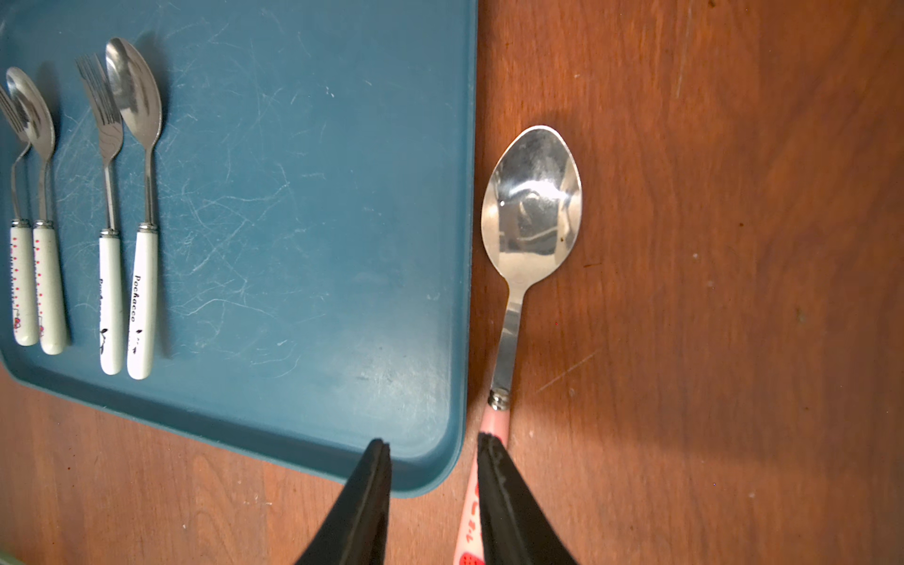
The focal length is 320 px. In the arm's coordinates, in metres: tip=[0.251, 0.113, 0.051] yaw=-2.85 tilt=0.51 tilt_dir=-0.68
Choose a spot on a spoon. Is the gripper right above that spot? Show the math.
Spoon: pixel (532, 198)
Going straight down, the gripper lands at: (463, 413)
Offset right in the image ≈ 0.025 m
Offset up in the image ≈ 0.075 m
Image right, in the arm's axes = (cos(yaw), sin(yaw)) = (cos(-2.85), sin(-2.85)) = (-0.958, -0.287)
Image up, in the arm's axes = (-sin(yaw), cos(yaw)) = (0.287, -0.958)
Move = offset right * image right + offset up * image up = 0.025 * (-0.958, -0.287) + 0.075 * (0.287, -0.958) = (-0.002, -0.079) m
New position = tip + move = (0.251, 0.113) + (-0.002, -0.079) = (0.249, 0.034) m
Length of the move = sqrt((-0.002)^2 + (-0.079)^2) = 0.079 m
Lined up (within 0.02 m)? 0.079 >= 0.02, so no
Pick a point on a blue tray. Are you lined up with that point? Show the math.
Blue tray: pixel (315, 148)
Going straight down, the gripper lands at: (463, 413)
Offset right in the image ≈ -0.073 m
Offset up in the image ≈ 0.104 m
Image right, in the arm's axes = (cos(yaw), sin(yaw)) = (cos(-2.85), sin(-2.85)) = (-0.958, -0.287)
Image up, in the arm's axes = (-sin(yaw), cos(yaw)) = (0.287, -0.958)
Move = offset right * image right + offset up * image up = -0.073 * (-0.958, -0.287) + 0.104 * (0.287, -0.958) = (0.100, -0.079) m
New position = tip + move = (0.251, 0.113) + (0.100, -0.079) = (0.351, 0.034) m
Length of the move = sqrt(0.100^2 + (-0.079)^2) = 0.127 m
Lined up (within 0.02 m)? 0.127 >= 0.02, so no
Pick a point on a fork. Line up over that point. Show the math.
Fork: pixel (92, 73)
Going straight down, the gripper lands at: (463, 413)
Offset right in the image ≈ -0.237 m
Offset up in the image ≈ 0.162 m
Image right, in the arm's axes = (cos(yaw), sin(yaw)) = (cos(-2.85), sin(-2.85)) = (-0.958, -0.287)
Image up, in the arm's axes = (-sin(yaw), cos(yaw)) = (0.287, -0.958)
Move = offset right * image right + offset up * image up = -0.237 * (-0.958, -0.287) + 0.162 * (0.287, -0.958) = (0.274, -0.087) m
New position = tip + move = (0.251, 0.113) + (0.274, -0.087) = (0.525, 0.026) m
Length of the move = sqrt(0.274^2 + (-0.087)^2) = 0.287 m
Lined up before moving (within 0.02 m)? 0.287 >= 0.02, so no
